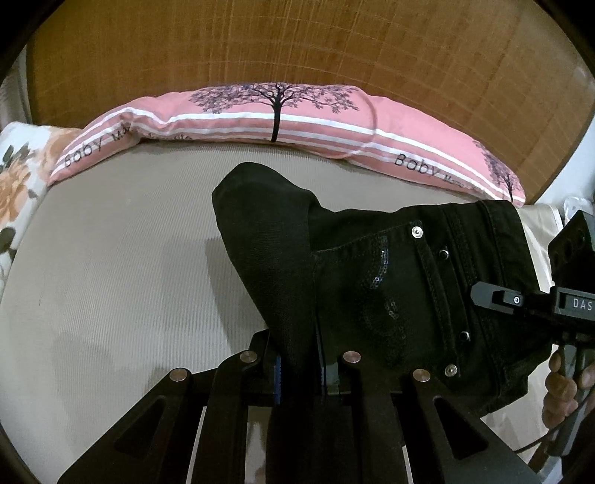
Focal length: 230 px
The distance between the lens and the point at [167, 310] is 18 centimeters.
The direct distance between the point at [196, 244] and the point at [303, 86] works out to 28 centimeters.
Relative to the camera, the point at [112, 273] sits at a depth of 18 centimeters.
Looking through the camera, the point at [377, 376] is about 7 centimeters away.
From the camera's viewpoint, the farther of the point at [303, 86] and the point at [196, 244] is the point at [303, 86].
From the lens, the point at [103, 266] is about 18 centimeters away.
